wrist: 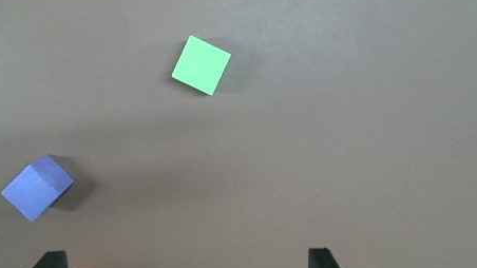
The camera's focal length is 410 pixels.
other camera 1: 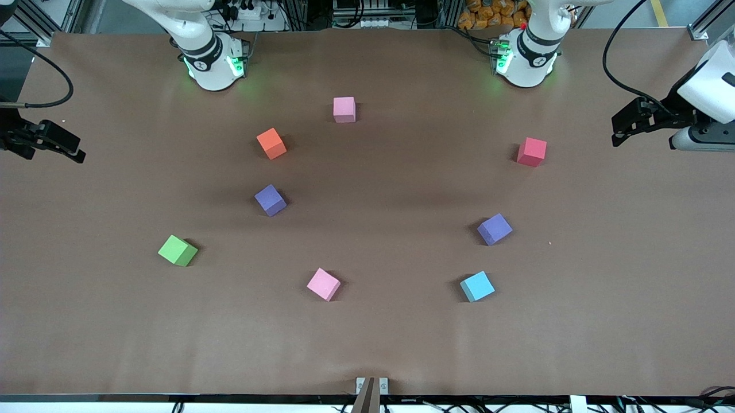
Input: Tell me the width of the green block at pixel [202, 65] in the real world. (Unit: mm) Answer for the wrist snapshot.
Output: 63
